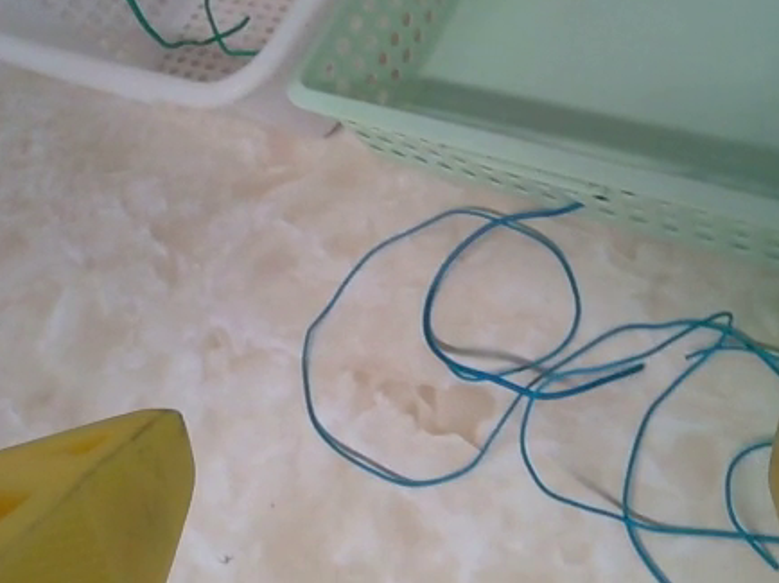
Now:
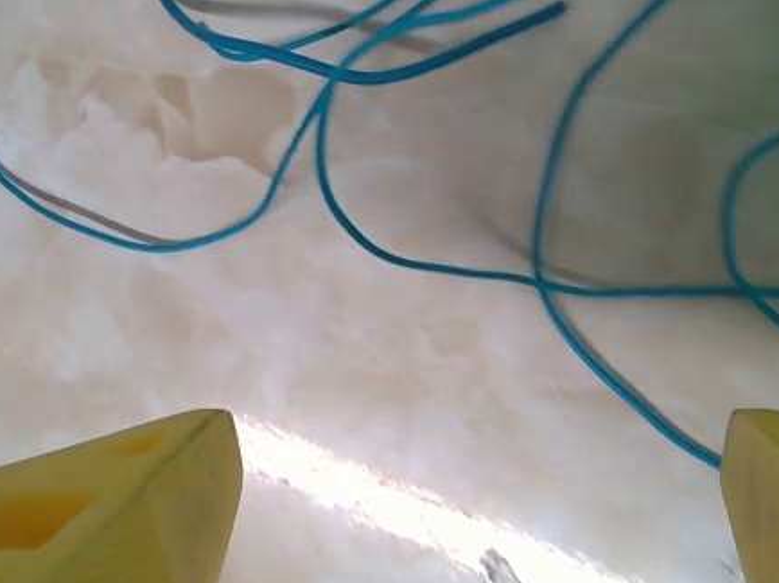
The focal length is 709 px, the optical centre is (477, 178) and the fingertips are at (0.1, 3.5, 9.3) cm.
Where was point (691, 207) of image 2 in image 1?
[713, 484]
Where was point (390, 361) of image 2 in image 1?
[537, 567]
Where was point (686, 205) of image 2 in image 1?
[710, 482]
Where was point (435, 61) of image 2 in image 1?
[574, 390]
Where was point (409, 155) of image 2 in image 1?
[556, 441]
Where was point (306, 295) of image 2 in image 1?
[490, 520]
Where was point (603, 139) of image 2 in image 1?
[663, 441]
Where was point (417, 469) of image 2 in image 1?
out of view
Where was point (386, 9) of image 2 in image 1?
[549, 360]
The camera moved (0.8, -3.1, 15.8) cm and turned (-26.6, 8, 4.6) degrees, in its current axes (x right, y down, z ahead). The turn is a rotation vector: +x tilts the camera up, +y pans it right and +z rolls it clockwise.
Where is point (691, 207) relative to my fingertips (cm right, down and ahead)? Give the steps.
Same point in image 1: (713, 484)
Lens distortion: small
Without the rotation = (713, 484) rotated by (26.6, -8, -4.6) degrees = (601, 120)
Disparity in x = 601 - 691 = -90 px
Pixels from centre = 601 - 477 = 124 px
Depth = (focal length × move right - pixels from centre × move ahead) / disparity = (709 × 0.8 - 124 × 15.8) / (-90) = (567.2 - 1959.2) / (-90) = -1392 / (-90) = 15.5 cm
Right of the camera = (x - centre x) × depth / focal length = (691 - 477) × 15.5 / 709 = 4.7 cm
Down from the camera = (y - centre y) × depth / focal length = (207 - 178) × 15.5 / 709 = 0.6 cm
From the fingertips = (right, down, depth) - fingertips = (4.7, 0.6, 15.5) - (0.1, 3.5, 9.3) = (4.6, -2.9, 6.2) cm
Would the fingertips close on that exact spot? no
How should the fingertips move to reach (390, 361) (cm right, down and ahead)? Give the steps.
Same point in image 1: (537, 567)
Lens distortion: small
Without the rotation = (537, 567) rotated by (26.6, -8, -4.6) degrees = (450, 202)
Disparity in y = 202 - 361 = -159 px
Pixels from centre = 202 - 178 = 24 px
Depth = (focal length × move down - pixels from centre × move ahead) / disparity = (709 × (-3.1) - 24 × 15.8) / (-159) = (-2197.9 - 379.2) / (-159) = -2577.1 / (-159) = 16.2 cm
Right of the camera = (x - centre x) × depth / focal length = (390 - 477) × 16.2 / 709 = -2.0 cm
Down from the camera = (y - centre y) × depth / focal length = (361 - 178) × 16.2 / 709 = 4.2 cm
From the fingertips = (right, down, depth) - fingertips = (-2.0, 4.2, 16.2) - (0.1, 3.5, 9.3) = (-2.1, 0.7, 6.9) cm
Would the fingertips close on that exact spot? no
